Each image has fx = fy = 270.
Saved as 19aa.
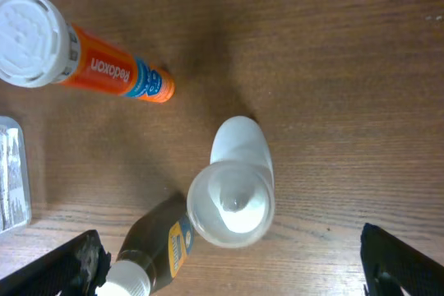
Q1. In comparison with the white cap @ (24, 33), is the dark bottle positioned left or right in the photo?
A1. right

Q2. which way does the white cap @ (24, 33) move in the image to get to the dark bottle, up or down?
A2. down

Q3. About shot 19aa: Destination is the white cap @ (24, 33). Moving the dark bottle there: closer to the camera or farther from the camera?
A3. closer

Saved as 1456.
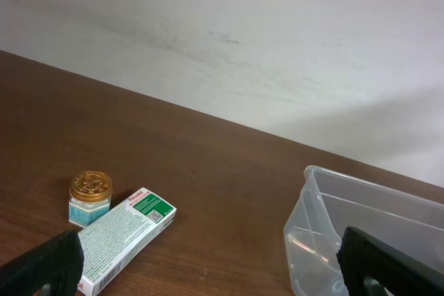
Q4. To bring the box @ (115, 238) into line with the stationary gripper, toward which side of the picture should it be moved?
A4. right

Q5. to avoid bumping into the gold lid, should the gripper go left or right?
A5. right

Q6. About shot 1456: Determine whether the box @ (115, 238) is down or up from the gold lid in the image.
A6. down

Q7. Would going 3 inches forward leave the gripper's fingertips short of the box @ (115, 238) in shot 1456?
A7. yes

